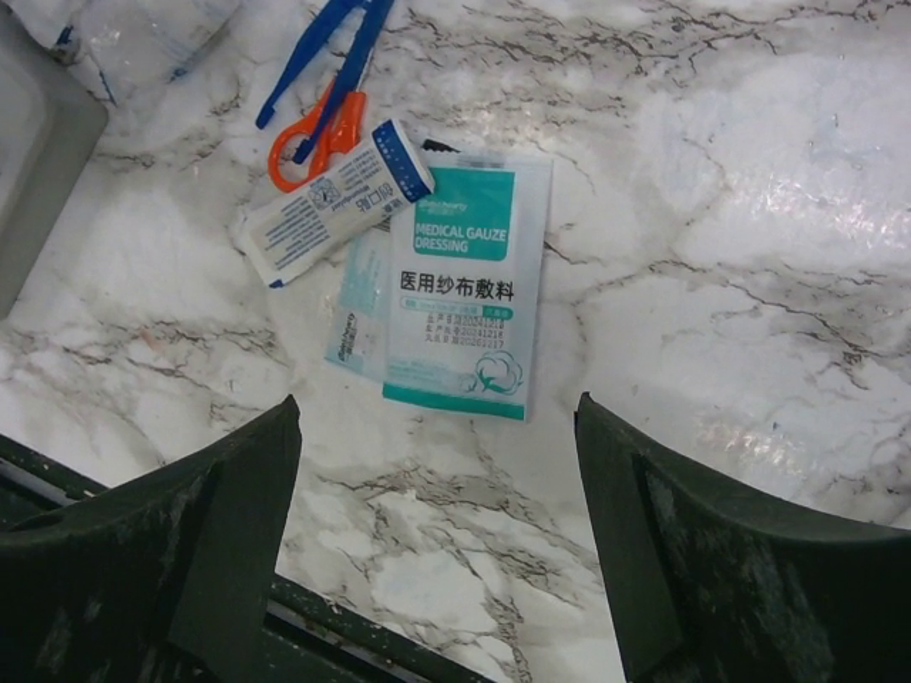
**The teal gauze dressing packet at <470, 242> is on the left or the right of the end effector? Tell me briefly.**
Right!

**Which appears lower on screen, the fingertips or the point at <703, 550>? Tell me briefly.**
In the picture, the point at <703, 550> appears lower than the fingertips.

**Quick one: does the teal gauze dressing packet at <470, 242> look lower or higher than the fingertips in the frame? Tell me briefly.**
The teal gauze dressing packet at <470, 242> is higher in the frame.

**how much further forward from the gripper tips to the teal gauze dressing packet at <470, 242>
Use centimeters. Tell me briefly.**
7.9 centimetres.

